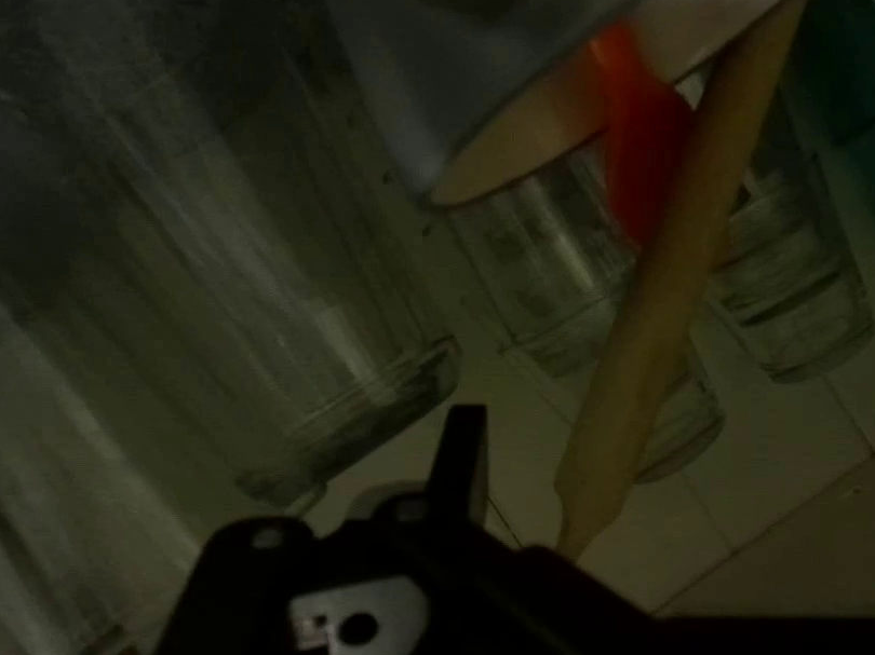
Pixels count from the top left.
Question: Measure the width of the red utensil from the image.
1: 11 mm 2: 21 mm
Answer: 2

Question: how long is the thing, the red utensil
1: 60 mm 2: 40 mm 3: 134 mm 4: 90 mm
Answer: 2

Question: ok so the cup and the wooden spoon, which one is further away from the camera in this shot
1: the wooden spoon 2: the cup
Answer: 1

